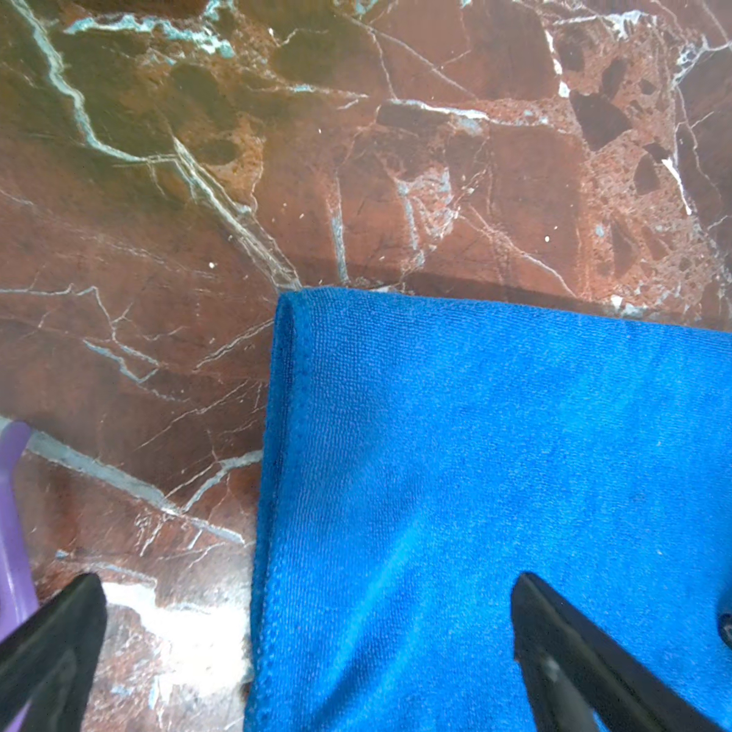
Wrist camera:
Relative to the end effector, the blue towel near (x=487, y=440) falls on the right.
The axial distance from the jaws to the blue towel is 6.6 cm.
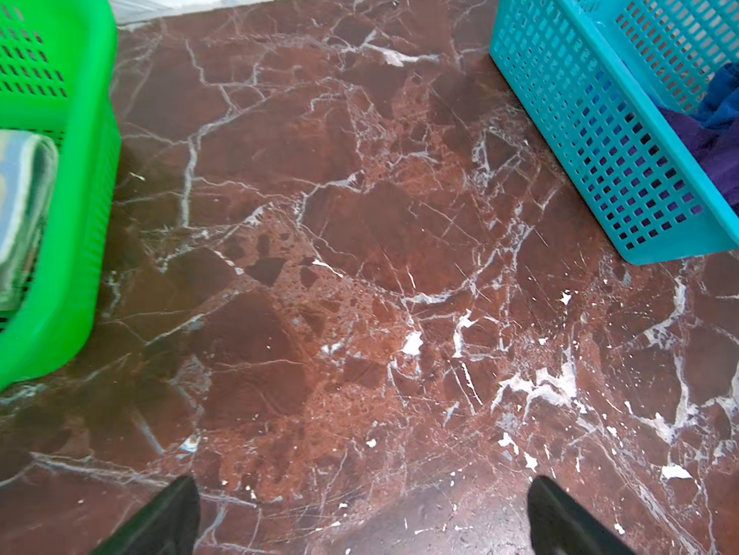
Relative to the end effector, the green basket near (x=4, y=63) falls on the left.
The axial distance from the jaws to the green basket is 23.4 cm.
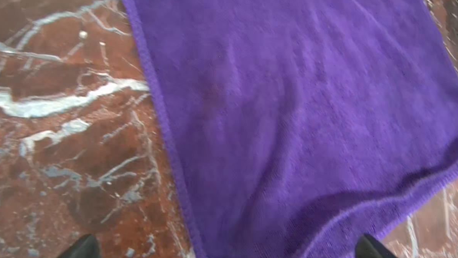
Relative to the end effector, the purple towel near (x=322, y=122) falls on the right.
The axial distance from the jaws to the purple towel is 11.4 cm.
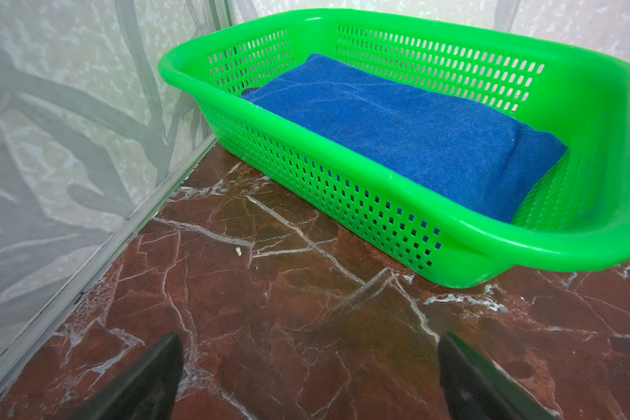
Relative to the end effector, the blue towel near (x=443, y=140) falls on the right.
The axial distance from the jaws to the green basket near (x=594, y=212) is 4.5 cm.
